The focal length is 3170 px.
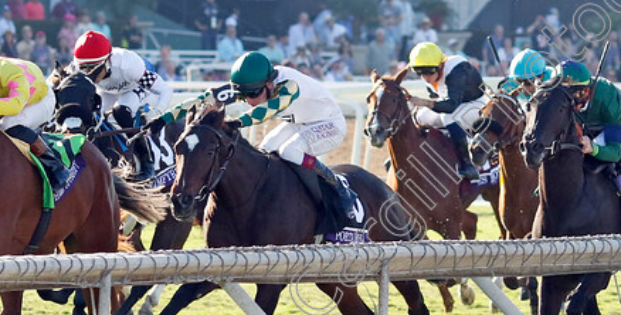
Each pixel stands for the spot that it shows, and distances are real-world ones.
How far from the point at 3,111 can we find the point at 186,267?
4347 mm

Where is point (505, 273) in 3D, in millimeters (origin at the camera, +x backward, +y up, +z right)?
(-8884, -323, 546)

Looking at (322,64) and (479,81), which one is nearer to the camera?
(479,81)

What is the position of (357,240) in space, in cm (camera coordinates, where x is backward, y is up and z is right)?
(-1235, -32, 18)

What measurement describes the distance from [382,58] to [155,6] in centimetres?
619

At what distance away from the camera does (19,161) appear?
12.0 m

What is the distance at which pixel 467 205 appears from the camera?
55.4 ft

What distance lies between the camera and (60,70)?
14.6 m

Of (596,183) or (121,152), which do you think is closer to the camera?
(596,183)

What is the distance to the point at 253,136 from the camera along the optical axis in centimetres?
2231

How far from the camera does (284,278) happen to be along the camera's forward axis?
27.0 feet

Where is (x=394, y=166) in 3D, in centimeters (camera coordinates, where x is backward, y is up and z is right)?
(-1580, -5, 42)

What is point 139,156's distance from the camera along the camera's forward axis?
49.7ft

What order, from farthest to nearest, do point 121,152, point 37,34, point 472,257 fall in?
point 37,34, point 121,152, point 472,257

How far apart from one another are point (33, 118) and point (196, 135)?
1164 mm

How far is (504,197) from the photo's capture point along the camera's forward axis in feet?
47.8

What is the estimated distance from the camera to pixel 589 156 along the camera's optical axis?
41.3 ft

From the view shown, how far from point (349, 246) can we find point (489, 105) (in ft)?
20.1

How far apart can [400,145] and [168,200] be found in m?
2.34

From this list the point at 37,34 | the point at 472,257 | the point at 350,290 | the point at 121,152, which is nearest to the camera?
the point at 472,257

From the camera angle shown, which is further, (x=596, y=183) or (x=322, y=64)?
(x=322, y=64)

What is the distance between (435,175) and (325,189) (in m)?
3.43

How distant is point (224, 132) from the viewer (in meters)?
11.8
